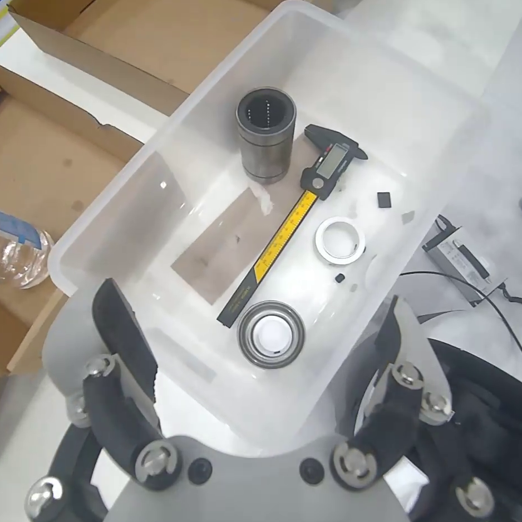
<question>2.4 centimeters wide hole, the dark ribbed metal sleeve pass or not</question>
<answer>Nope</answer>
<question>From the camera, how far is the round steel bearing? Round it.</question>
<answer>Roughly 25 centimeters from the viewpoint.</answer>
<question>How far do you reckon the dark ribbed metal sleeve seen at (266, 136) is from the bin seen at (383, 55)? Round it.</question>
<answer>About 11 centimeters.</answer>
